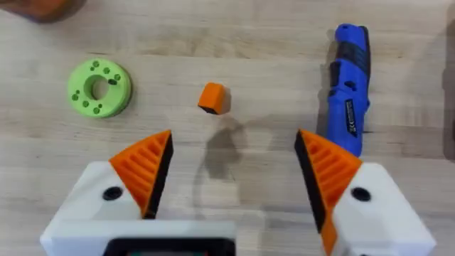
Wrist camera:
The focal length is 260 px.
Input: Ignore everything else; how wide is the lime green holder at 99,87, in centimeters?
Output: 9.4cm.
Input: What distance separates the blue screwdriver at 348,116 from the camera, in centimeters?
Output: 34.2cm.
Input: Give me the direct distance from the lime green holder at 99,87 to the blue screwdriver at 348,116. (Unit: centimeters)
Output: 36.3cm.
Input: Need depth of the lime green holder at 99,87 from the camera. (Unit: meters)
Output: 0.399m.
